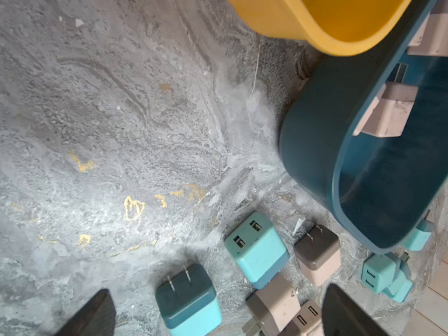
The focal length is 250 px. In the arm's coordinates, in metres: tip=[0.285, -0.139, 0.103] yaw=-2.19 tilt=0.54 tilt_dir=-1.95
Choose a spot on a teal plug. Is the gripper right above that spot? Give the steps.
Teal plug: pixel (188, 308)
Going straight down, the gripper lands at: (152, 193)
Error right in the picture ~ 0.011 m
Error up in the picture ~ -0.076 m
Picture right, in the arm's axes = (cos(yaw), sin(yaw)) = (cos(-2.19), sin(-2.19)) = (-0.580, -0.814)
Picture up, in the arm's axes = (-sin(yaw), cos(yaw)) = (0.814, -0.580)
Move = error right * picture right + error up * picture up = 0.011 * (-0.580, -0.814) + (-0.076) * (0.814, -0.580) = (-0.068, 0.035) m
Goal = tip + move = (0.285, -0.139) + (-0.068, 0.035) = (0.217, -0.104) m
Length of the move = sqrt((-0.068)**2 + 0.035**2) = 0.076 m
Lined up (within 0.02 m)? 0.076 >= 0.02, so no
